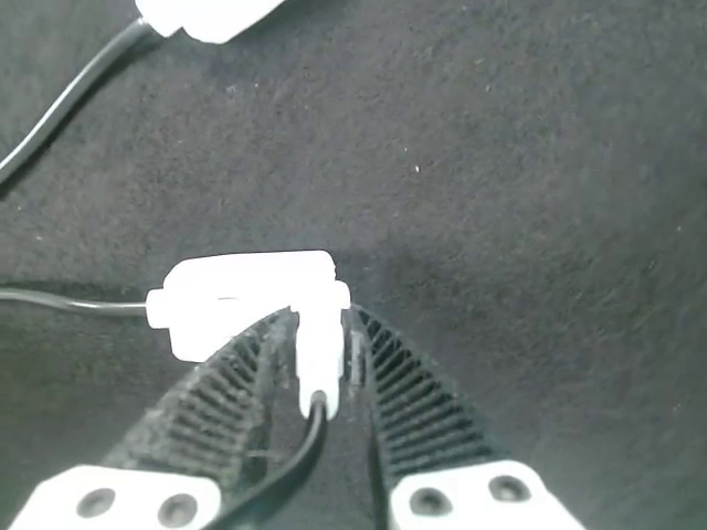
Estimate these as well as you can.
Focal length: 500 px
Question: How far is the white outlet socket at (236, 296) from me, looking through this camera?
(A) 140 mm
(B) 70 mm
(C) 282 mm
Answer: A

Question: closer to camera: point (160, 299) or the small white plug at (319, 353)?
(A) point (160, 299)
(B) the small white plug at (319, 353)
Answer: B

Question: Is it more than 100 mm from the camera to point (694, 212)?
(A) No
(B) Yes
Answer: B

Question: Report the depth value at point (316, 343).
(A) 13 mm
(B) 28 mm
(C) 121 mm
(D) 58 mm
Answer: C

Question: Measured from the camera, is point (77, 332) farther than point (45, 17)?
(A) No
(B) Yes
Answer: B

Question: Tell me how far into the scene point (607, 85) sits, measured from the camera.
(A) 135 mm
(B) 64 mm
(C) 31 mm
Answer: A

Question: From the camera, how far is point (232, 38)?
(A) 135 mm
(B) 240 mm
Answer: A

